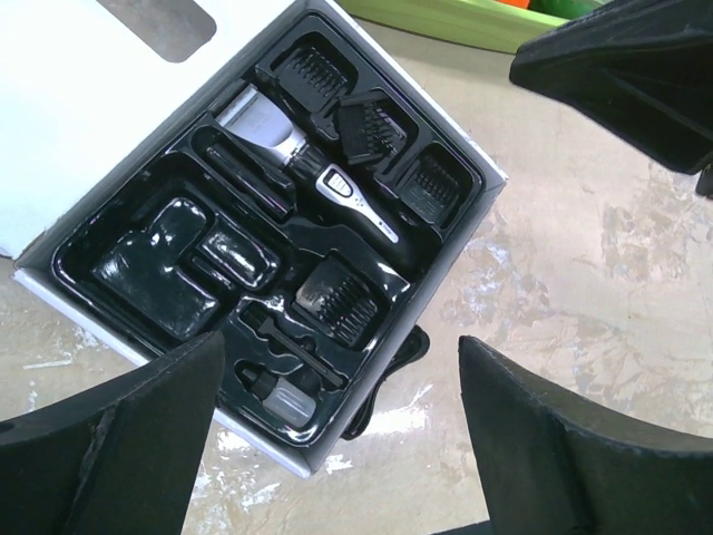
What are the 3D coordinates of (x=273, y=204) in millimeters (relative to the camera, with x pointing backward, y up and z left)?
(-293, 45, 61)

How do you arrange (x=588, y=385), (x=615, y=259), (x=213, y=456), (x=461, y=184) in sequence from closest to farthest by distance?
1. (x=213, y=456)
2. (x=461, y=184)
3. (x=588, y=385)
4. (x=615, y=259)

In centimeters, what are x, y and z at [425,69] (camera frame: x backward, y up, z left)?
(-41.1, 19.2, -5.8)

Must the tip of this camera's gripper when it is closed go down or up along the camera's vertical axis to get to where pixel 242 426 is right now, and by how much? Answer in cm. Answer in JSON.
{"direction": "down", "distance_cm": 6.9}

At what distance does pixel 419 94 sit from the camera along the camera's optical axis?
1.088 feet

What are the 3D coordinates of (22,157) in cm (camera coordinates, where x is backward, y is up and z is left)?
(-23.4, 6.2, 18.6)

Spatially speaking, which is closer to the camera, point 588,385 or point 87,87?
point 87,87

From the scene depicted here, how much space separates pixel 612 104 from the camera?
0.541 feet

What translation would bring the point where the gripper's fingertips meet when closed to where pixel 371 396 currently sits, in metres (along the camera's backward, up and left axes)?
(-0.194, -0.074, -0.014)

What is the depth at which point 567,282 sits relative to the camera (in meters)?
0.446

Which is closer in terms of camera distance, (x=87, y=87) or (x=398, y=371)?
(x=87, y=87)

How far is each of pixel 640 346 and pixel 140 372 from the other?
51.8 cm

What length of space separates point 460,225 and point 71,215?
26.0cm

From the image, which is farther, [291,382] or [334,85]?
[334,85]

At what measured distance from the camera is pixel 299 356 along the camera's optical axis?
28.6cm

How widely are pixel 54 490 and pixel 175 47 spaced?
1.129 ft

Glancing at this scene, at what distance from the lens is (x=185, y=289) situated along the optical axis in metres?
0.302

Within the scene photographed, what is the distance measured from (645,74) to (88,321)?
10.98 inches

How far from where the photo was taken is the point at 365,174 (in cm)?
32.4

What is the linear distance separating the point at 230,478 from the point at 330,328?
13.3 centimetres

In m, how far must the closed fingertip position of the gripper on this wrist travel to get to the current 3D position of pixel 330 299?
0.155

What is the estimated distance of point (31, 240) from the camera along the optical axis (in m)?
0.231

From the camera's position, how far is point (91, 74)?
0.251 m

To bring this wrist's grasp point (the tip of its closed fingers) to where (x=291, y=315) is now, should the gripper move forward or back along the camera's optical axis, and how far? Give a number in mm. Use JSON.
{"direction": "forward", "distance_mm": 141}

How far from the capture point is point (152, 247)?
29.7 centimetres

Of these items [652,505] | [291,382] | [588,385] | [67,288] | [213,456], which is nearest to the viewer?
[652,505]
